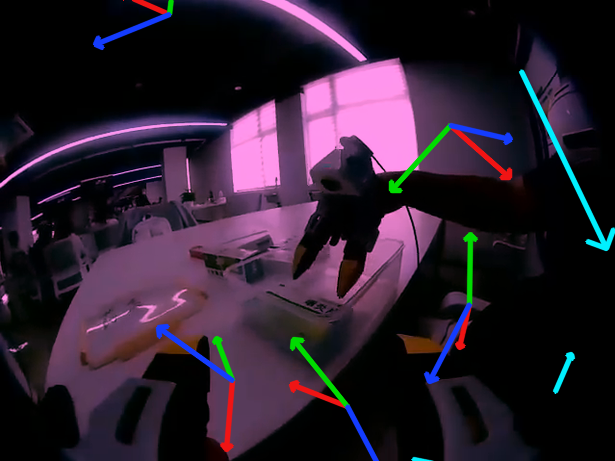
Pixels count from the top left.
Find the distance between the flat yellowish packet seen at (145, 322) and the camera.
0.20 metres
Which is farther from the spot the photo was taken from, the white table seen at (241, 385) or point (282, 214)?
Point (282, 214)
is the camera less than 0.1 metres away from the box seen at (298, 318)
No
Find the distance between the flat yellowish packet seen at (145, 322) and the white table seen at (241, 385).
0.18 metres
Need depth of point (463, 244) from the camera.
1.81 metres
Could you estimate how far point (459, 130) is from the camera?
1.57 metres
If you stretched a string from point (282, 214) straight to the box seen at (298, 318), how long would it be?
1.02 metres
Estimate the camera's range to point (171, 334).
0.20 metres
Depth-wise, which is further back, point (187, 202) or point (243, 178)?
Point (243, 178)
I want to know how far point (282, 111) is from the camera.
3.09 metres
